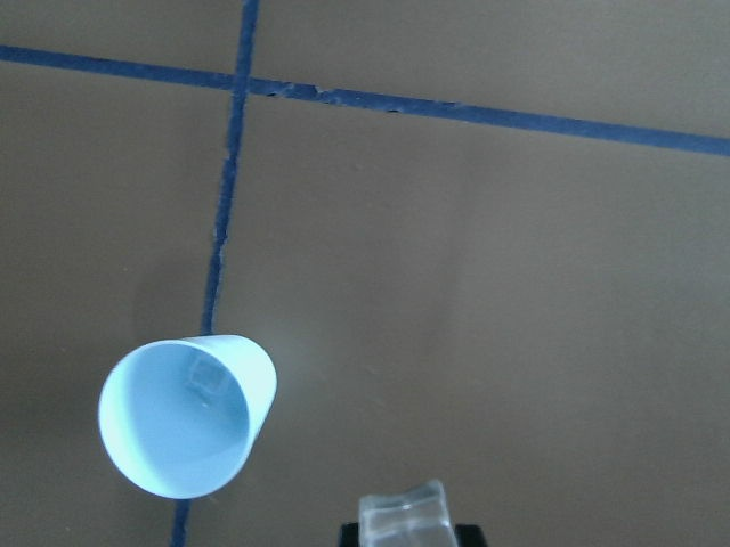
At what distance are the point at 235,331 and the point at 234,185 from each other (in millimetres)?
92

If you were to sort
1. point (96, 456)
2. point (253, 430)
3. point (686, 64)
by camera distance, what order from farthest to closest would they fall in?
point (96, 456)
point (686, 64)
point (253, 430)

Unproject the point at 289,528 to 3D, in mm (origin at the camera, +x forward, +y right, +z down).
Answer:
(334, -49, 163)

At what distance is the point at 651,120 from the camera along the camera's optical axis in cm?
30.4

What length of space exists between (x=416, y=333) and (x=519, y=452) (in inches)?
3.74

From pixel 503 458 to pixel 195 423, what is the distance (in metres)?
0.19

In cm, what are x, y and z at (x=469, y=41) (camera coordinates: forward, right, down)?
(31.2, 6.1, -13.7)

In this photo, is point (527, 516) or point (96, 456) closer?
point (527, 516)

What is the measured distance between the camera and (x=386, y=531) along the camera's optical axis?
0.15 metres

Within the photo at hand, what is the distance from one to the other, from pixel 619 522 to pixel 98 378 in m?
0.34

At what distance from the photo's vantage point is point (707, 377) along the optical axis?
12.07 inches

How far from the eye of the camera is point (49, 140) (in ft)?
1.12

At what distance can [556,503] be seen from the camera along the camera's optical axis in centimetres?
31.8

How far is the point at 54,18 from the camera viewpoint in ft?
1.11

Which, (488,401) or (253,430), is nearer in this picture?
(253,430)

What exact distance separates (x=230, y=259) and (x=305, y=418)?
111 mm

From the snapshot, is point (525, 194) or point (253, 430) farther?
point (525, 194)

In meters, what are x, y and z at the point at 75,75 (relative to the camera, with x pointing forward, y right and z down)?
(0.337, -0.186, -0.126)

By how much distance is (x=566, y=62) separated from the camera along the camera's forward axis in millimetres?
307

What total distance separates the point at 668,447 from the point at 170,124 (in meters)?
0.36

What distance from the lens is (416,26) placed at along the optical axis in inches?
12.40

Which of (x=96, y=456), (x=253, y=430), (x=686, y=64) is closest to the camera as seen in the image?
(x=253, y=430)

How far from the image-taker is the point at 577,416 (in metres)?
0.32
